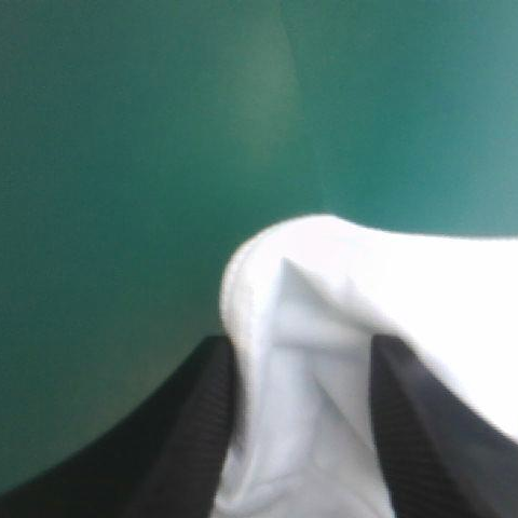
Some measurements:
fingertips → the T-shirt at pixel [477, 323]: 4.2cm
